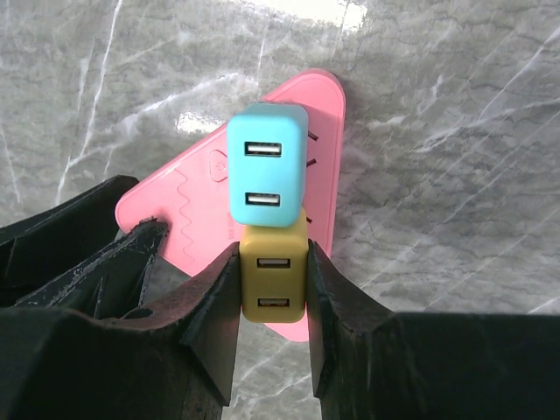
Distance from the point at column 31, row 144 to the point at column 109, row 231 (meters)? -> 0.109
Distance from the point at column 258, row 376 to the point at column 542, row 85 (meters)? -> 0.167
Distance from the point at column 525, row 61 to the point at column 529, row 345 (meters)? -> 0.163
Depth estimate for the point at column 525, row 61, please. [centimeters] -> 15.0
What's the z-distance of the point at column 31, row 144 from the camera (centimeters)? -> 24.7
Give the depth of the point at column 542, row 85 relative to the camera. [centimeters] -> 15.1
